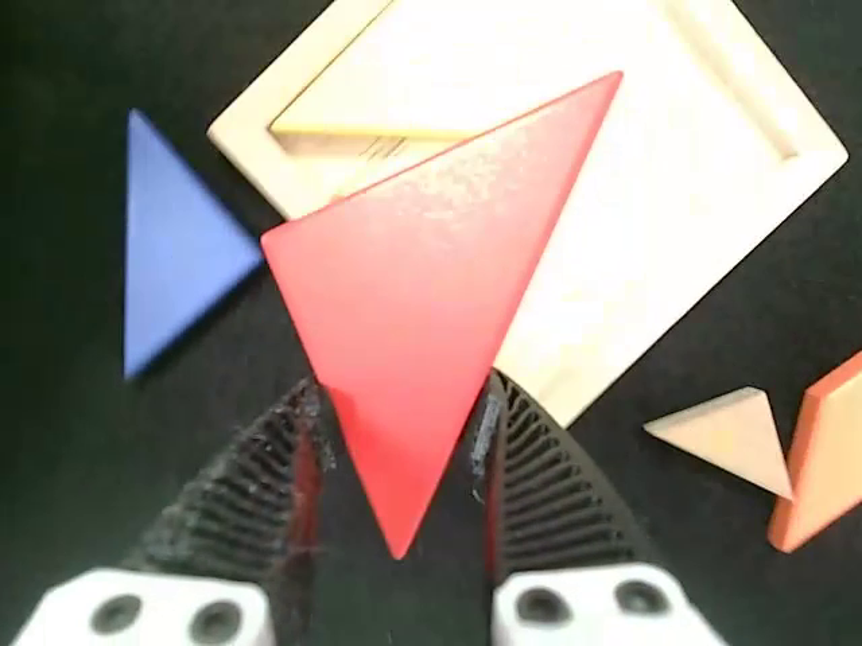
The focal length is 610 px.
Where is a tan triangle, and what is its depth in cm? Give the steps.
Location: (729, 438)
Opposite edges: (715, 466), (752, 388)
Size in the image = √((752 − 715)² + (466 − 388)²) = 86 px
True size ≈ 2.5 cm
Distance = focal length × true size / size in the image = 610 × 2.5 / 86 = 17.7 cm
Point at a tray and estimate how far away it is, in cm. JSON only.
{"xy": [672, 160], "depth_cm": 17.2}
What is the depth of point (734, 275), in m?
0.177
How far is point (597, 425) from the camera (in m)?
0.179
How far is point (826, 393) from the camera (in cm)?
17.3
